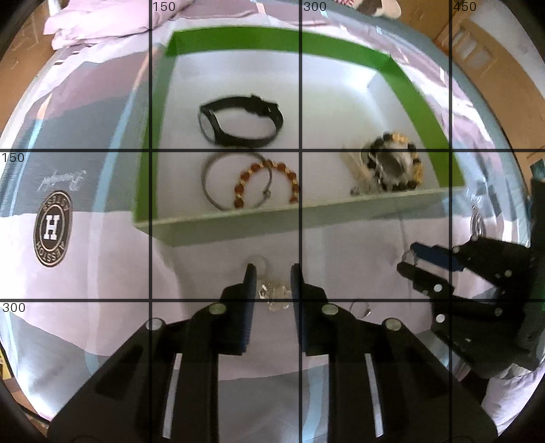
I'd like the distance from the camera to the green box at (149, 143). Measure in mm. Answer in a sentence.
I'd estimate 108 millimetres.

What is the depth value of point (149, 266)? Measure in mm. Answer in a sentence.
It's about 141 millimetres away.

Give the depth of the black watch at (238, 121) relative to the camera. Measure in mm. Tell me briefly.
Maybe 190 millimetres.

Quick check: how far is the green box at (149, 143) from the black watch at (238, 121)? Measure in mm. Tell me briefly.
104 millimetres

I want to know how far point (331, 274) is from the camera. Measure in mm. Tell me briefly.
166 millimetres from the camera.

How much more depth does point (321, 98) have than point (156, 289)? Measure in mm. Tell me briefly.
85 millimetres behind.

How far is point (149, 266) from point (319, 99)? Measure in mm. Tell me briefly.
250 millimetres

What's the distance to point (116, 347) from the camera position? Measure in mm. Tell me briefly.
112 millimetres or so.

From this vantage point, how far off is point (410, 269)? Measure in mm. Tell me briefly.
Estimated at 151 millimetres.

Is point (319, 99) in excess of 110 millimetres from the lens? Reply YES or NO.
YES

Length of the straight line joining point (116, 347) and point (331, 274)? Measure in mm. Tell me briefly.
Around 197 millimetres, point to point.

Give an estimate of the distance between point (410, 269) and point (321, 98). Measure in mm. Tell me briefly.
Just about 212 millimetres.

